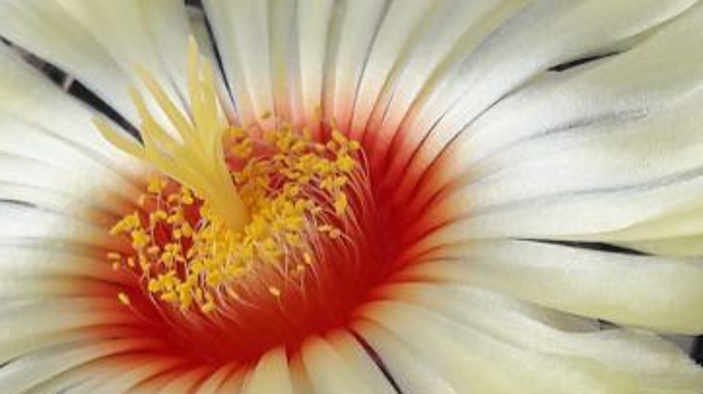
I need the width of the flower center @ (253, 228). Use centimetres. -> about 2.2 cm
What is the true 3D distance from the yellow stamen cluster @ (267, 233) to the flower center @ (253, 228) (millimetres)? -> about 2 mm
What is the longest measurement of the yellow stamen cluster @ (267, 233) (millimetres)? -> about 18 mm
